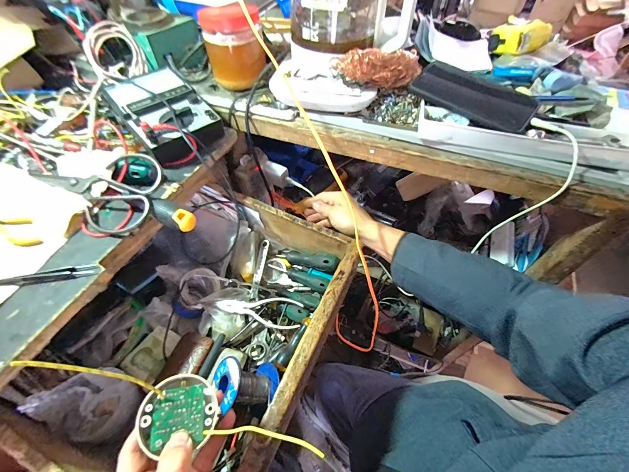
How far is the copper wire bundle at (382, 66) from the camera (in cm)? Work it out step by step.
Opposite edges: (332, 66), (421, 71)
Physical size across the view ≈ 13.1 cm
Apparent size = sqrt((421 - 332)^2 + (71 - 66)^2) = 89 px
Focal length ≈ 290 px
Distance = focal length * physical size / apparent size = 290 * 13.1 / 89 = 42.7 cm
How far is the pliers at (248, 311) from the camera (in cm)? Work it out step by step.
Opposite edges: (215, 305), (292, 301)
Physical size across the view ≈ 12.0 cm
Apparent size = sqrt((292 - 215)^2 + (305 - 301)^2) = 77 px
Distance = focal length * physical size / apparent size = 290 * 12.0 / 77 = 45.2 cm
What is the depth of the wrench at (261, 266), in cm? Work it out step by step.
Opposite edges: (266, 240), (252, 299)
Physical size across the view ≈ 10.5 cm
Apparent size = sqrt((266 - 252)^2 + (299 - 240)^2) = 61 px
Distance = focal length * physical size / apparent size = 290 * 10.5 / 61 = 49.9 cm
